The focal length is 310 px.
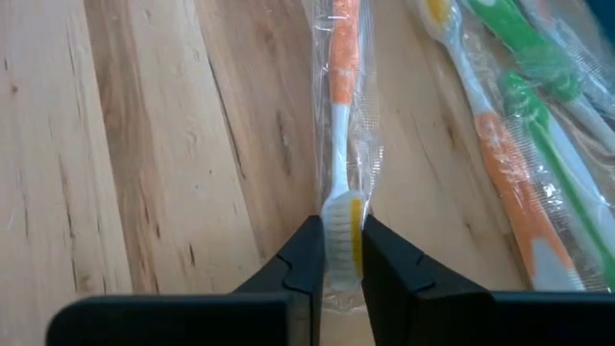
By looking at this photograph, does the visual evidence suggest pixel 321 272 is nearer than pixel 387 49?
Yes

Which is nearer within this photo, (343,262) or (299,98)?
(343,262)

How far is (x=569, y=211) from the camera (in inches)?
4.30

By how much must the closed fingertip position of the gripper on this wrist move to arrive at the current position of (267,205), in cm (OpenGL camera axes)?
(-2.7, 0.7, -0.1)

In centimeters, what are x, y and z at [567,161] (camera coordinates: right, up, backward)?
(9.3, 0.4, -11.3)

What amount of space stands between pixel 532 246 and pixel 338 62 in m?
0.095

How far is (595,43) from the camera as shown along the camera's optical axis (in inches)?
5.00

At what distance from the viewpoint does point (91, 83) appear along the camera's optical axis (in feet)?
0.389

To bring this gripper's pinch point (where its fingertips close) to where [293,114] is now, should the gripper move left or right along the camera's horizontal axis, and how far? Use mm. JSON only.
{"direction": "left", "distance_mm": 18}

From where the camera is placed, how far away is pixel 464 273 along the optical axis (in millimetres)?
107

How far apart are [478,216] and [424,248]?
0.076ft

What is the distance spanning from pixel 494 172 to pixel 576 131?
0.120 feet

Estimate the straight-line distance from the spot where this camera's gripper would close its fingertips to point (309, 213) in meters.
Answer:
0.013

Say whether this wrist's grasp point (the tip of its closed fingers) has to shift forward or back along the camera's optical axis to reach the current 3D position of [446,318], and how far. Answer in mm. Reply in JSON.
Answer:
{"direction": "back", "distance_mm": 62}

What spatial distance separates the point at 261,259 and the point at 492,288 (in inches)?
3.14

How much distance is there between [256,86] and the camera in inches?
4.73

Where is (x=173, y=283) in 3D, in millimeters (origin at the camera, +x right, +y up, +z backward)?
(-47, -37, -103)

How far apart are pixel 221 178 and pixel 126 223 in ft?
0.117

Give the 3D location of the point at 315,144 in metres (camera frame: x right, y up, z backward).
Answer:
(0.001, 0.010, -0.115)

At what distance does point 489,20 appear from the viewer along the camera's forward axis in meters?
0.128

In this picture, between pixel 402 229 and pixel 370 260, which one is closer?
pixel 370 260

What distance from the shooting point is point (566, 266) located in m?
0.105

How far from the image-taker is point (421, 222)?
4.32 inches

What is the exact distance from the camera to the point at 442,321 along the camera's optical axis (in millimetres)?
48
